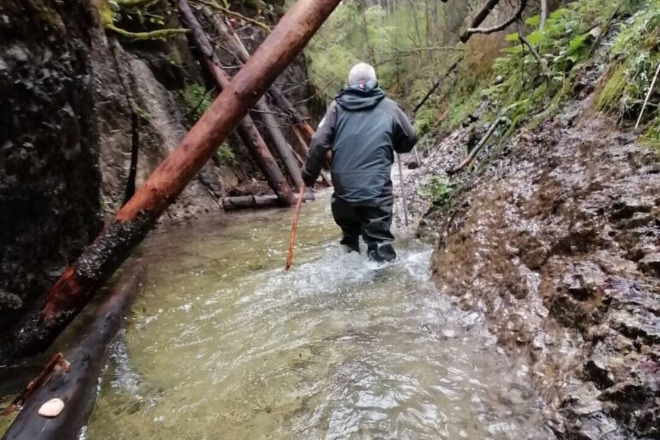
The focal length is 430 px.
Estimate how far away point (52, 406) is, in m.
2.043
